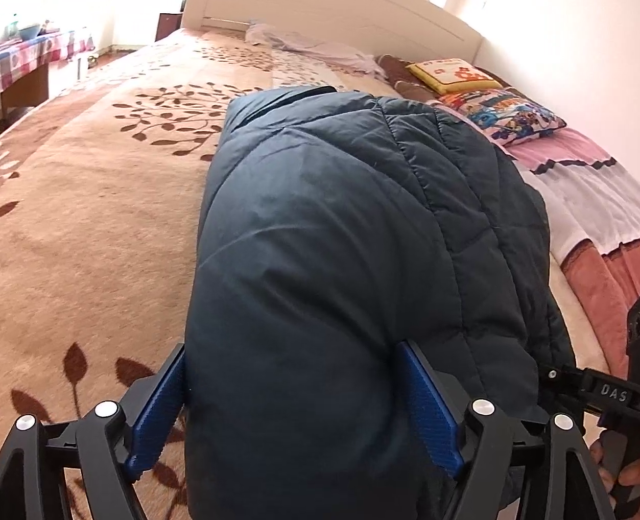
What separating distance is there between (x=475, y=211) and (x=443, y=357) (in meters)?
0.065

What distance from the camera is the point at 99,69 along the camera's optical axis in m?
0.521

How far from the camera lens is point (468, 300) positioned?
11.6 centimetres

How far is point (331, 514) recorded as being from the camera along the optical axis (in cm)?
7.4

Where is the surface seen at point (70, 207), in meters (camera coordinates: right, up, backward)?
(-0.223, 0.050, -0.212)

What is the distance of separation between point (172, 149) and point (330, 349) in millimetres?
329

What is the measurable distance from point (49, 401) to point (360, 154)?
212 mm

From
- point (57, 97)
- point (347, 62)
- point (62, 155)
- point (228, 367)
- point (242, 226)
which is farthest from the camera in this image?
point (347, 62)

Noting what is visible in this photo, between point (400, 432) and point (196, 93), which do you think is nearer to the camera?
point (400, 432)

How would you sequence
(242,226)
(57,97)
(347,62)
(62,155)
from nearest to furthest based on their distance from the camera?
1. (242,226)
2. (62,155)
3. (57,97)
4. (347,62)

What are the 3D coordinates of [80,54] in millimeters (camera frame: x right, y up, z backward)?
(-1282, 1165, -1050)

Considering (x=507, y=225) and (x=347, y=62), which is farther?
(x=347, y=62)

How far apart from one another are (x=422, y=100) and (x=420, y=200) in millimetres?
1132

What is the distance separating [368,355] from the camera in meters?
0.102

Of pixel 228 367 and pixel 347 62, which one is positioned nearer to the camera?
pixel 228 367

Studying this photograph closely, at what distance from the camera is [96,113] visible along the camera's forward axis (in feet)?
1.129

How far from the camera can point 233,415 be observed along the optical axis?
3.40 inches

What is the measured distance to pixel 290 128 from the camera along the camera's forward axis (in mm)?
150

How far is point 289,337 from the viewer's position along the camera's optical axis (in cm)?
9.3

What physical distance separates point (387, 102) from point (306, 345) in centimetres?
14.2

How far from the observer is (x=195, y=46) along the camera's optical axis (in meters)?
0.842

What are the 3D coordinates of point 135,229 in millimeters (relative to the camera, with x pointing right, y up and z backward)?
(-150, 26, -223)

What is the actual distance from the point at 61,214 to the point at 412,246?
0.278 m
